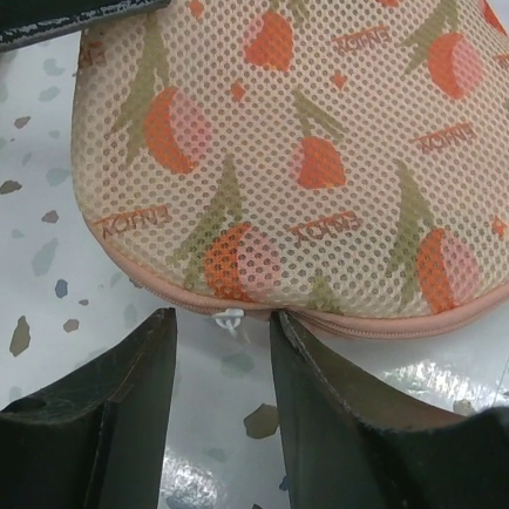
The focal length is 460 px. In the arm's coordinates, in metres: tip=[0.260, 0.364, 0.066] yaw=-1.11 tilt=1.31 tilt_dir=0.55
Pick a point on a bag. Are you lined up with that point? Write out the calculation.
Bag: pixel (331, 150)
Where the gripper would land if lowered vertically: (220, 321)
Error right in the picture ~ 0.041 m
Error up in the picture ~ 0.053 m
Picture right, in the arm's axes = (cos(yaw), sin(yaw)) = (cos(-1.11), sin(-1.11)) = (0.445, -0.896)
Picture up, in the arm's axes = (-sin(yaw), cos(yaw)) = (0.896, 0.445)
Move = error right * picture right + error up * picture up = 0.041 * (0.445, -0.896) + 0.053 * (0.896, 0.445) = (0.066, -0.013) m
Goal = tip + move = (0.260, 0.364) + (0.066, -0.013) = (0.326, 0.351) m
Distance to move = sqrt(0.066**2 + (-0.013)**2) = 0.067 m
Lined up (within 0.02 m)? 0.067 >= 0.02, so no
